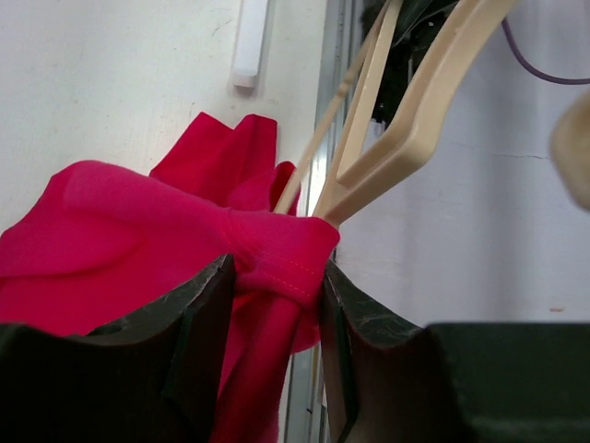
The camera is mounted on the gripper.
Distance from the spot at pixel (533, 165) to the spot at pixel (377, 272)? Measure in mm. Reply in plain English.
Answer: Just about 312 mm.
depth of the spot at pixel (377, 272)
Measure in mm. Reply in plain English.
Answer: 465 mm or so.
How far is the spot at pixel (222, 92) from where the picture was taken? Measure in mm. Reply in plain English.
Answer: 452 mm or so.
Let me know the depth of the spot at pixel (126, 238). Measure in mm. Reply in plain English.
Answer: 351 mm, roughly.
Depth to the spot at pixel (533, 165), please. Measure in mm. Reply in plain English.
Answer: 547 mm from the camera.
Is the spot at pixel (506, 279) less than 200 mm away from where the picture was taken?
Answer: no
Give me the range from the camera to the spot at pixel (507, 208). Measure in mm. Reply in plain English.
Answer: Estimated at 526 mm.
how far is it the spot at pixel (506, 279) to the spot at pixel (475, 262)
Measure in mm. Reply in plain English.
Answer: roughly 56 mm
